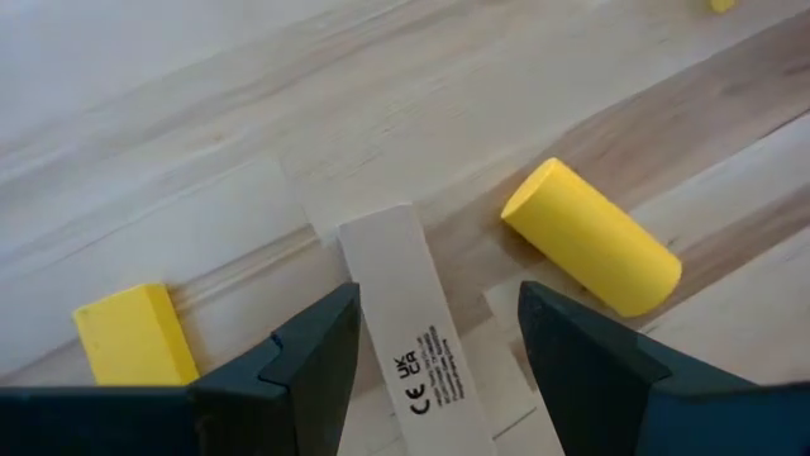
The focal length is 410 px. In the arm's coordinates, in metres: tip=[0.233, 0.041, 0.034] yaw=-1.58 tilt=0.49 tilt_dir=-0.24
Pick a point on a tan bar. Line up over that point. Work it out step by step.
Tan bar: at (408, 332)
Spot straight below the gripper: (420, 298)
Gap right in the image ≈ -0.004 m
Gap up in the image ≈ -0.013 m
Image right, in the arm's axes = (cos(yaw), sin(yaw)) = (cos(-1.58), sin(-1.58)) = (-0.009, -1.000)
Image up, in the arm's axes = (-sin(yaw), cos(yaw)) = (1.000, -0.009)
Move = gap right × image right + gap up × image up = -0.004 × (-0.009, -1.000) + (-0.013) × (1.000, -0.009) = (-0.013, 0.004) m
Target = tip + move = (0.233, 0.041) + (-0.013, 0.004) = (0.220, 0.045) m
Distance to move = √((-0.013)² + 0.004²) = 0.014 m
Already lined up (within 0.02 m)? 0.014 < 0.02, so yes
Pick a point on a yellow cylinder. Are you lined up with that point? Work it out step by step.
Yellow cylinder: at (592, 238)
Spot straight below the gripper: (420, 298)
Gap right in the image ≈ 0.058 m
Gap up in the image ≈ 0.021 m
Image right, in the arm's axes = (cos(yaw), sin(yaw)) = (cos(-1.58), sin(-1.58)) = (-0.009, -1.000)
Image up, in the arm's axes = (-sin(yaw), cos(yaw)) = (1.000, -0.009)
Move = gap right × image right + gap up × image up = 0.058 × (-0.009, -1.000) + 0.021 × (1.000, -0.009) = (0.020, -0.058) m
Target = tip + move = (0.233, 0.041) + (0.020, -0.058) = (0.253, -0.017) m
Distance to move = √(0.020² + (-0.058)²) = 0.061 m
Lined up (within 0.02 m)? 0.061 ≥ 0.02, so no
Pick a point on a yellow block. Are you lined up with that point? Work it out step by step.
Yellow block: at (127, 336)
Spot straight below the gripper: (420, 298)
Gap right in the image ≈ -0.098 m
Gap up in the image ≈ -0.012 m
Image right, in the arm's axes = (cos(yaw), sin(yaw)) = (cos(-1.58), sin(-1.58)) = (-0.009, -1.000)
Image up, in the arm's axes = (-sin(yaw), cos(yaw)) = (1.000, -0.009)
Move = gap right × image right + gap up × image up = -0.098 × (-0.009, -1.000) + (-0.012) × (1.000, -0.009) = (-0.011, 0.098) m
Target = tip + move = (0.233, 0.041) + (-0.011, 0.098) = (0.222, 0.139) m
Distance to move = √((-0.011)² + 0.098²) = 0.099 m
Lined up (within 0.02 m)? 0.099 ≥ 0.02, so no
